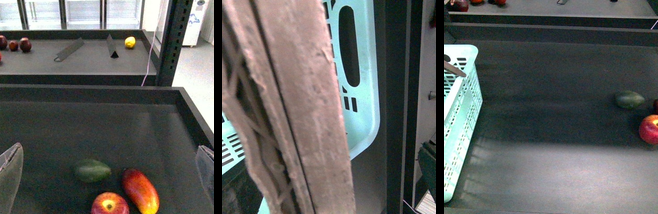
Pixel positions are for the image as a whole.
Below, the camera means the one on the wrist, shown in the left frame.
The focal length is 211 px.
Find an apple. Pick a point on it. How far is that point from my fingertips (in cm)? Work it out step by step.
Where the fingertips would meet: pixel (108, 152), depth ≈ 10.0 cm
Apple: pixel (109, 211), depth ≈ 42.2 cm
Ahead = object depth - fingertip depth = 42.2 - 10.0 = 32.2 cm
Right of the fingertips ≈ 2.7 cm
Down from the fingertips ≈ 19.3 cm
Straight-line distance = sqrt(ahead^2 + right^2 + down^2) = sqrt(32.2^2 + 2.7^2 + 19.3^2) = 37.6 cm
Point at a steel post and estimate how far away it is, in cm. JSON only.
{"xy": [176, 28], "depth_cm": 70.8}
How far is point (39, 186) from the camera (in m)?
0.535
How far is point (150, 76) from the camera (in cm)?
89.3
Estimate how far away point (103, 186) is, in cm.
52.9
